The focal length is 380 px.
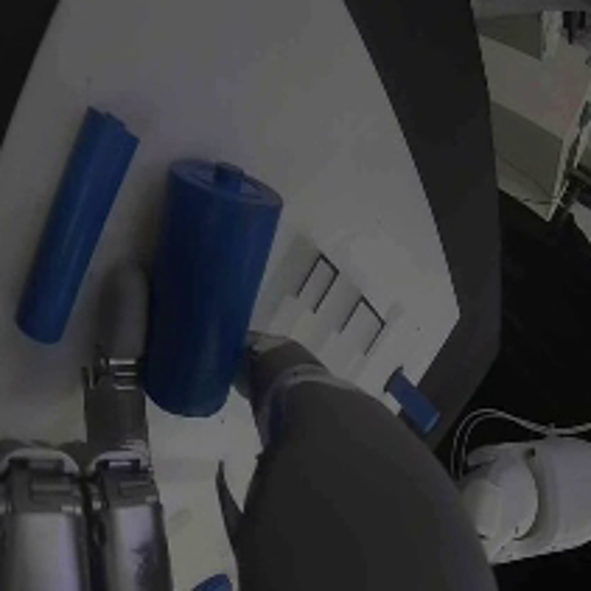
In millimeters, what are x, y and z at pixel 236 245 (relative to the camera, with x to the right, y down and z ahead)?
(-15, -11, 100)

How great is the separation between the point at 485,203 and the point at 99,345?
321mm

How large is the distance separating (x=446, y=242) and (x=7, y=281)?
0.281 metres

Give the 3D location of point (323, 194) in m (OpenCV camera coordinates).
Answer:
(0.013, -0.035, 0.167)

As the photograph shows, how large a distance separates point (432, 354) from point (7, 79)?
377 millimetres

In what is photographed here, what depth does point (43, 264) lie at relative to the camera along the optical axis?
3.18 inches

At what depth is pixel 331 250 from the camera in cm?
18.6

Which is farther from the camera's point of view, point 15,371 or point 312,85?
point 312,85

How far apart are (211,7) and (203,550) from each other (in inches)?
10.07

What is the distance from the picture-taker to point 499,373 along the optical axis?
1156 mm

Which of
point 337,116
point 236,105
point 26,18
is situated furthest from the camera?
point 337,116

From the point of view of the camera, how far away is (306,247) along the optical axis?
0.173 m

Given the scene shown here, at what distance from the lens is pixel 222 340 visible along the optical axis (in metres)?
0.107

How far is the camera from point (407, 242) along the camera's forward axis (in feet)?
0.783

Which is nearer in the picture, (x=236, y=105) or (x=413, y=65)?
(x=236, y=105)

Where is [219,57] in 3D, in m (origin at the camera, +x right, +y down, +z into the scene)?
(-0.019, -0.059, 0.109)

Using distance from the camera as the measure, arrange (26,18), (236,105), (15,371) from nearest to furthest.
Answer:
(26,18), (15,371), (236,105)

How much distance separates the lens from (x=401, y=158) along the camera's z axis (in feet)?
0.655

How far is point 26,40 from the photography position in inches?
2.73

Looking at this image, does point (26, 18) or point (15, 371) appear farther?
point (15, 371)

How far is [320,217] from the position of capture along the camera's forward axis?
0.561 ft

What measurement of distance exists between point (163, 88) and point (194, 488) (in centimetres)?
16.4
